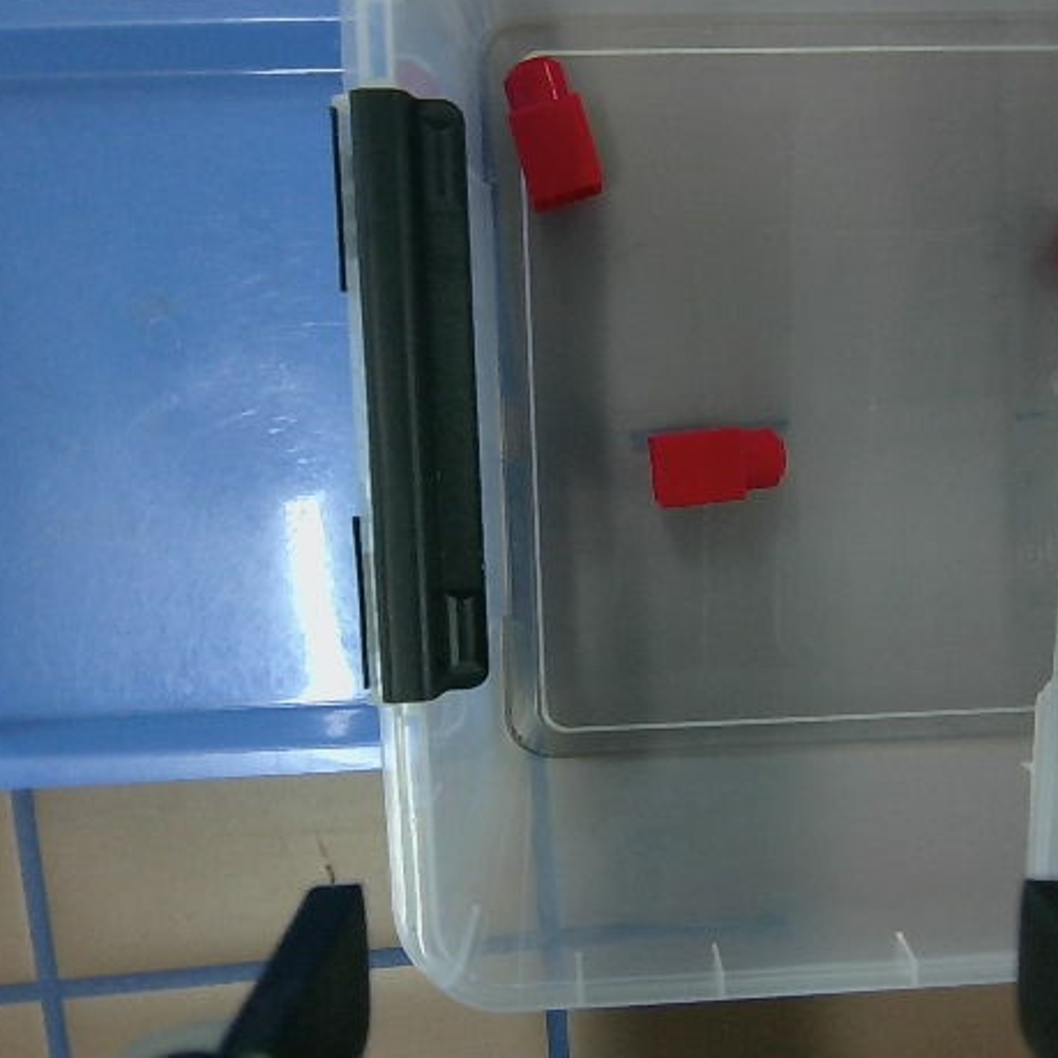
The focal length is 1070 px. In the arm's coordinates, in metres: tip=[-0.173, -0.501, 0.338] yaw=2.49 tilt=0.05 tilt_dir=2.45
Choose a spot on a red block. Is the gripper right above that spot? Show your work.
Red block: at (556, 153)
Where the gripper would land: (608, 556)
Gap right in the picture ≈ -0.022 m
Gap up in the picture ≈ 0.174 m
Picture right, in the arm's axes = (cos(yaw), sin(yaw)) = (cos(2.49), sin(2.49)) = (-0.795, 0.606)
Picture up, in the arm's axes = (-sin(yaw), cos(yaw)) = (-0.606, -0.795)
Move = gap right × picture right + gap up × picture up = -0.022 × (-0.795, 0.606) + 0.174 × (-0.606, -0.795) = (-0.088, -0.152) m
New position = tip + move = (-0.173, -0.501) + (-0.088, -0.152) = (-0.261, -0.653) m
Distance to move = √((-0.088)² + (-0.152)²) = 0.176 m
Lined up (within 0.02 m)? 0.176 ≥ 0.02, so no
